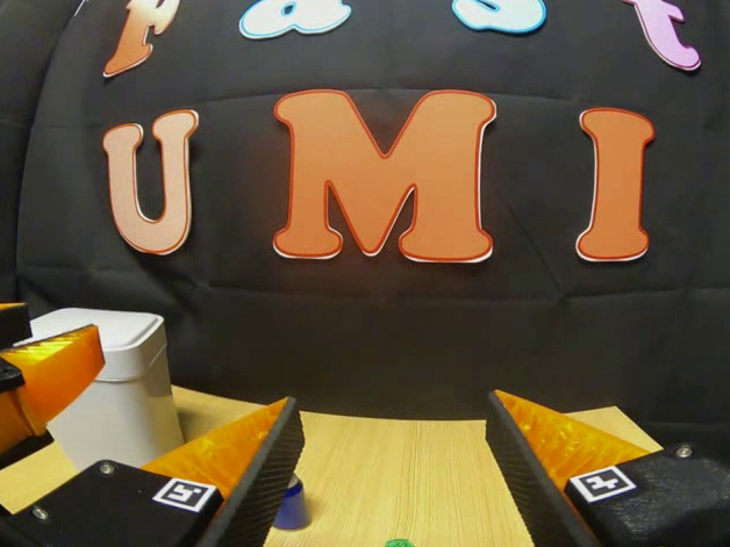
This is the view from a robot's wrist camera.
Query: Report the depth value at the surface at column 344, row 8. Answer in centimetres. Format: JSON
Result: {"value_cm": 55.2}
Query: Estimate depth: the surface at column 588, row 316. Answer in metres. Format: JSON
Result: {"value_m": 0.613}
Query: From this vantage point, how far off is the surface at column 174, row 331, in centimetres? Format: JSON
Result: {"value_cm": 73.5}
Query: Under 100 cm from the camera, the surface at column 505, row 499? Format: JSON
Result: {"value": true}
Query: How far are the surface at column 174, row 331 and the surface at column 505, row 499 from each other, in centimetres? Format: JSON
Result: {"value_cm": 73.5}
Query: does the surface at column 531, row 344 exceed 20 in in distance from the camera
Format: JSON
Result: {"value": true}
